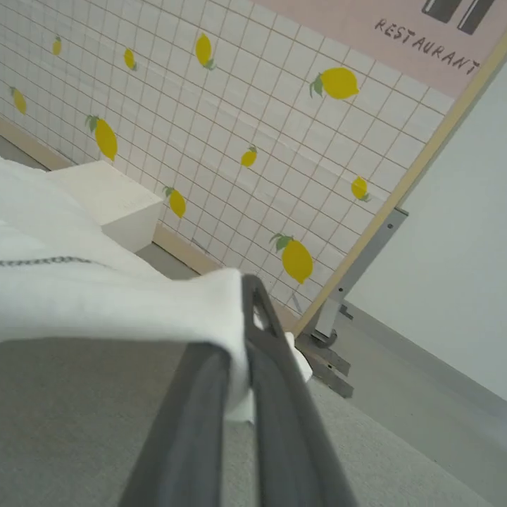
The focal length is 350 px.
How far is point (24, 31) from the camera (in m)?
0.917
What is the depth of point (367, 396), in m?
0.829
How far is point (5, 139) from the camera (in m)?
1.134
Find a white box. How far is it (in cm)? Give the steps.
Position in the image: (106, 201)
Opposite edges: (60, 169), (155, 230)
Size in pixels = sqrt((155 - 60)^2 + (230 - 169)^2) = 113 px
Physical size ≈ 27.6 cm
Distance from the camera = focal length * physical size / size in pixels = 350 * 27.6 / 113 = 85.5 cm
